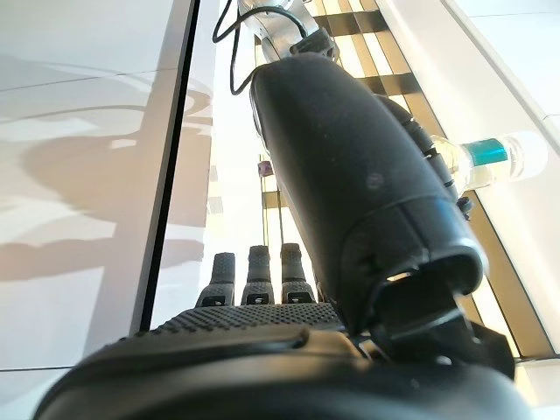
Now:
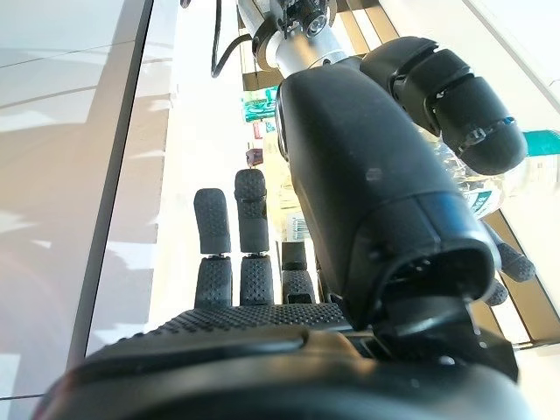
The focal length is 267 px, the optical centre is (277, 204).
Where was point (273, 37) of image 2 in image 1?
hidden
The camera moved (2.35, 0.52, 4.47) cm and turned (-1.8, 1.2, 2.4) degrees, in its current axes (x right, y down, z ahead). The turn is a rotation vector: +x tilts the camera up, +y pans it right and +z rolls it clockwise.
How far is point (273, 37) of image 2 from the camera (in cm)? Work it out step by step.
Match in image 1: hidden, so can't triangulate
Depth by eye ≈ 20.9 cm
